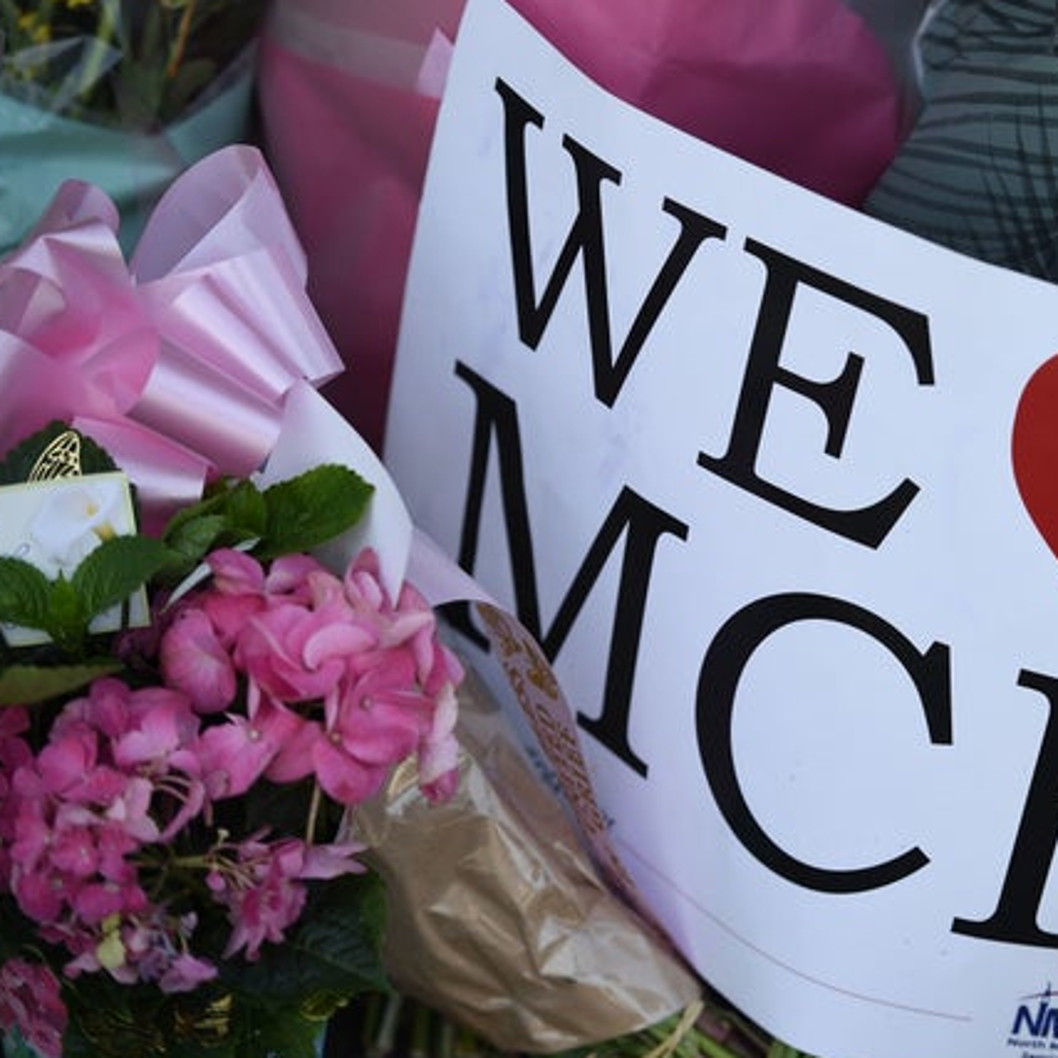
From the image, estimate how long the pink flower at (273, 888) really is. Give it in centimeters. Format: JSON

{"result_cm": 5.2}

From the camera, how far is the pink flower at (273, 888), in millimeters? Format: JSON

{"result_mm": 1033}

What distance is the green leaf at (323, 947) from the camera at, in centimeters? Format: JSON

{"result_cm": 105.2}

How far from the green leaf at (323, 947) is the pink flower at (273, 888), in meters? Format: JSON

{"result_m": 0.031}

